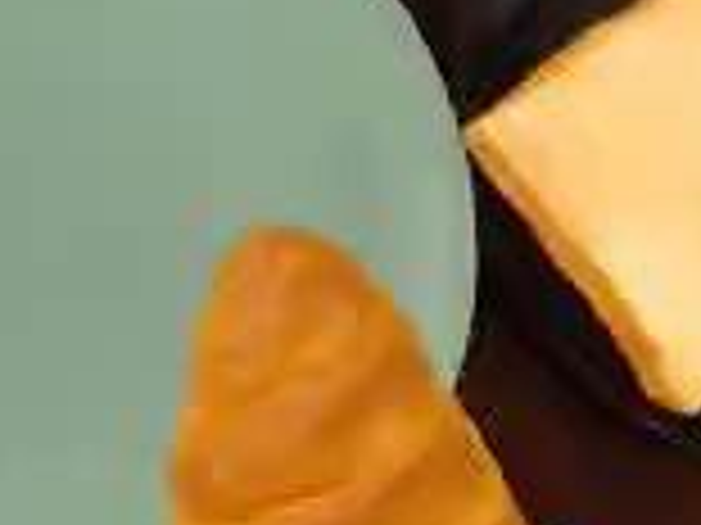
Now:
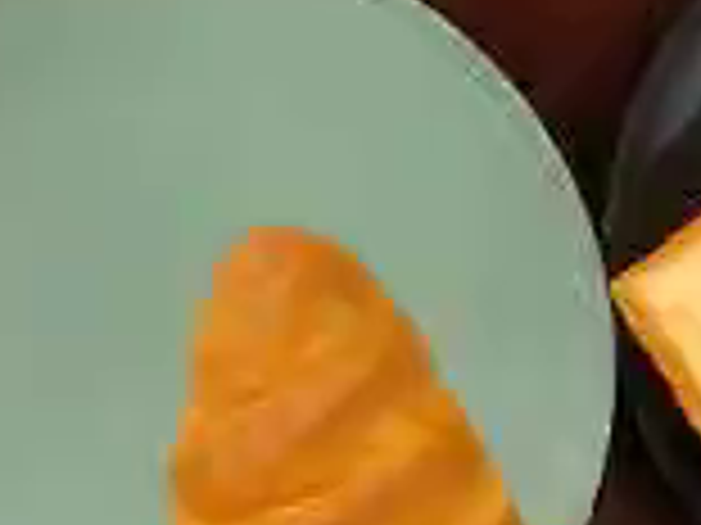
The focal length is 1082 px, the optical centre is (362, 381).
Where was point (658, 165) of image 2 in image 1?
[505, 4]
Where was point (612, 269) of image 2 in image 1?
[464, 114]
